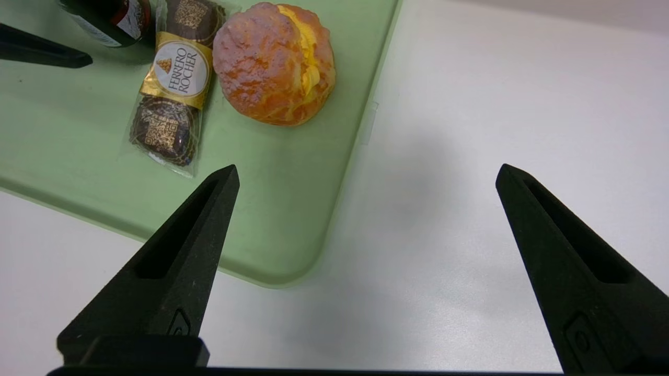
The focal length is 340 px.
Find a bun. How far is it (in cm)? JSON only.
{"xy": [274, 63], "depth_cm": 18.8}
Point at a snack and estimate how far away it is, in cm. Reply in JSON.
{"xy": [175, 89], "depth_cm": 22.1}
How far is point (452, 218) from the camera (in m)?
0.220
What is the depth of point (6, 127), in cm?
27.6
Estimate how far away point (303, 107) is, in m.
0.217
